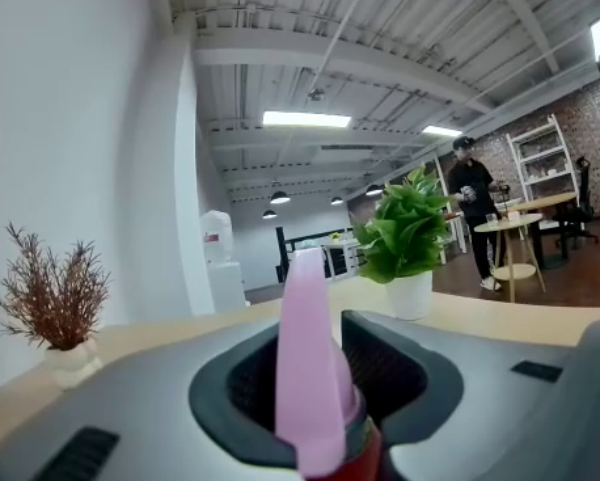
(1) What's the camera depth reading for the spot at (x=215, y=129), in m? Answer in JSON.
Solution: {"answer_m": 2.77}
(2) How far from the spot at (x=332, y=227) is the spot at (x=394, y=123), in m? Answer in JSON.
Solution: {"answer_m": 2.76}
(3) What's the camera's distance to the spot at (x=397, y=169), in m? Answer in JSON.
Solution: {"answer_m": 4.51}
(4) Check if the spot at (x=252, y=143) is closer to camera than the spot at (x=332, y=227). Answer in JSON.
Solution: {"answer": true}
(5) Report the point-to-point distance between the spot at (x=309, y=106) and the spot at (x=215, y=129). Give it in m. Answer in JSON.
Solution: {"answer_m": 1.54}
(6) distance camera the spot at (x=394, y=123)
Give it in m. Answer in JSON.
Solution: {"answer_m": 3.35}
(7) How far is the spot at (x=397, y=169) from the spot at (x=252, y=143), in m? Answer in JSON.
Solution: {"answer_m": 3.65}
